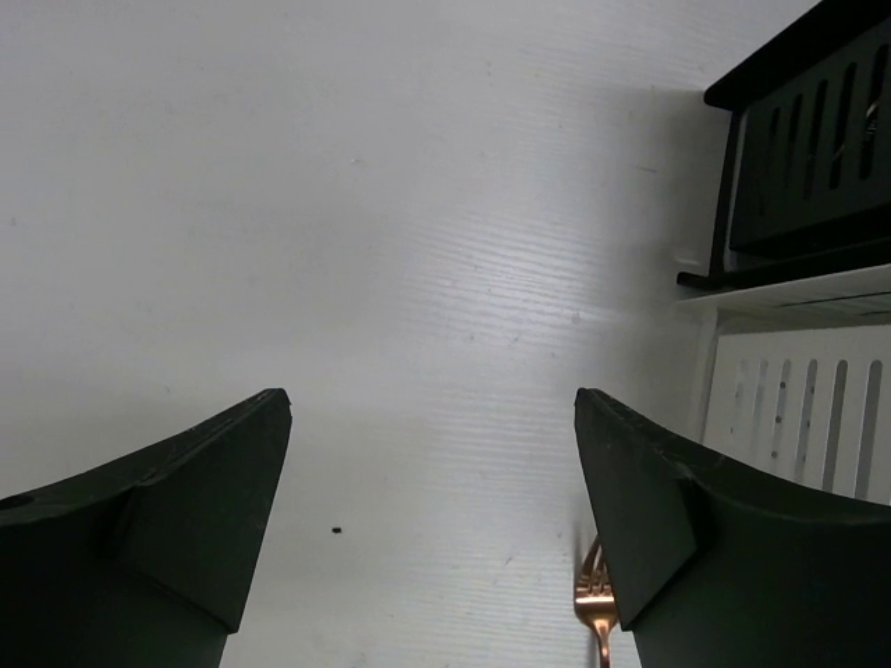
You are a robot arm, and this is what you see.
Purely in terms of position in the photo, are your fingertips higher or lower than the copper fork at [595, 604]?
higher
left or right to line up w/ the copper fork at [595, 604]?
right
